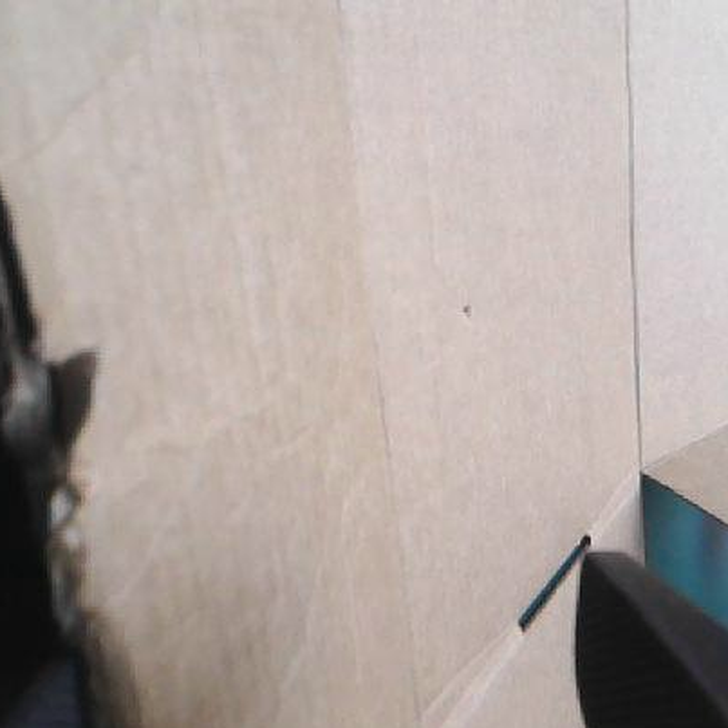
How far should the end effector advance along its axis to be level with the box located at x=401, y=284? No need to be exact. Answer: around 7 centimeters
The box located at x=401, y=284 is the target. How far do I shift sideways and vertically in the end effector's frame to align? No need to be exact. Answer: 1 centimeter right; 3 centimeters up
